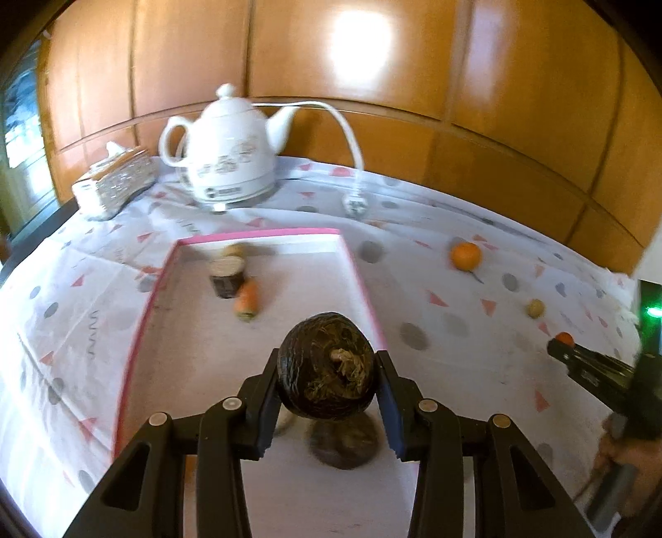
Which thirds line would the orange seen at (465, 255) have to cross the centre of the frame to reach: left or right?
left
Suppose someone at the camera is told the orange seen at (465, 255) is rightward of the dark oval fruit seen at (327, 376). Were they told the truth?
yes
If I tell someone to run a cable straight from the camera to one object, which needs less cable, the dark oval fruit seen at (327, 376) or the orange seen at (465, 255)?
the dark oval fruit
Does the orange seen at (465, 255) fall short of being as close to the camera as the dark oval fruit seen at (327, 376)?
yes
